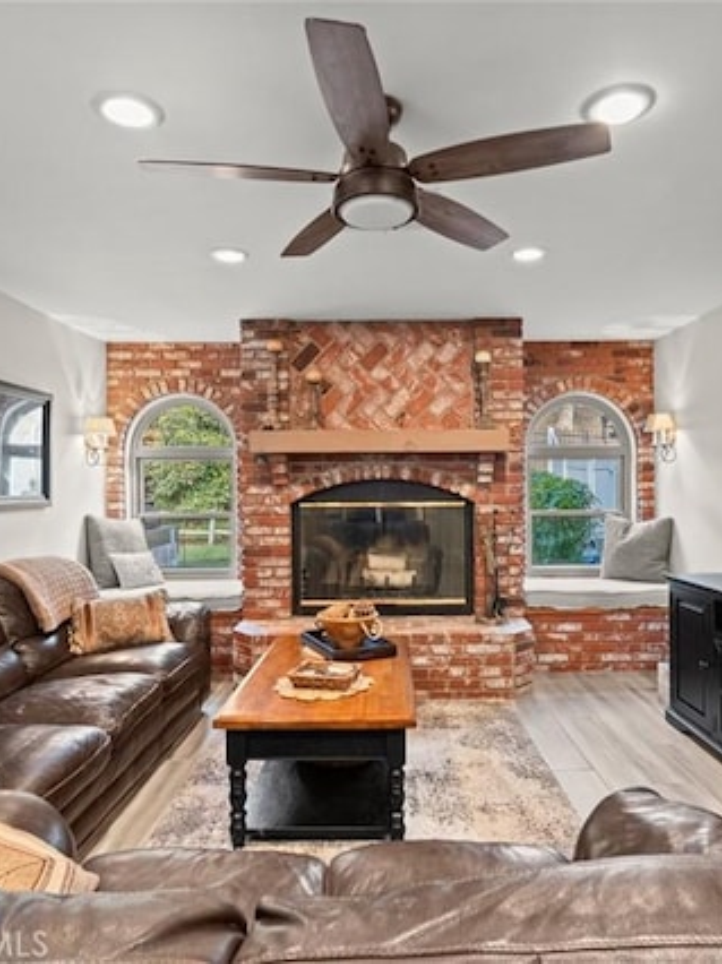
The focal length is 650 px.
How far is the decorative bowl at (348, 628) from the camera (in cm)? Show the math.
Opposite edges: (315, 622), (380, 622)
Real span: about 31.2 cm
Span in the image = 380 - 315 = 65 px
Depth = focal length * real span / span in the image = 650 * 31.2 / 65 = 312.0 cm
